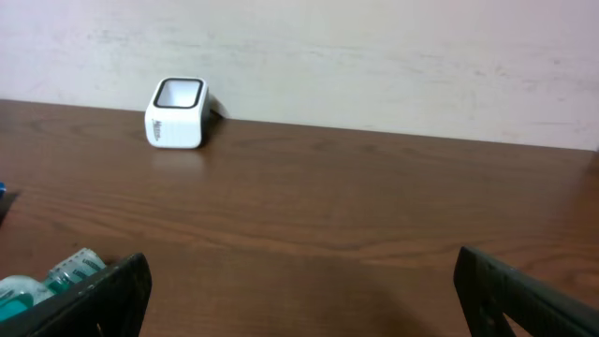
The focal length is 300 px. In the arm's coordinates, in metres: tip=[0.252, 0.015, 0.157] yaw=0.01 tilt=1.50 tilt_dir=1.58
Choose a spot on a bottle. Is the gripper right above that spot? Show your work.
Bottle: at (23, 291)
Where the gripper would land: below the picture
Error right in the picture ~ -0.199 m
Error up in the picture ~ 0.084 m
Picture right, in the arm's axes = (cos(yaw), sin(yaw)) = (cos(0.01), sin(0.01)) = (1.000, 0.010)
Picture up, in the arm's axes = (-sin(yaw), cos(yaw)) = (-0.010, 1.000)
Move = error right * picture right + error up * picture up = -0.199 * (1.000, 0.010) + 0.084 * (-0.010, 1.000) = (-0.200, 0.082) m
New position = tip + move = (0.252, 0.015) + (-0.200, 0.082) = (0.052, 0.097) m
Length of the move = sqrt((-0.200)**2 + 0.082**2) = 0.216 m
Lined up (within 0.02 m)? 0.216 >= 0.02, so no
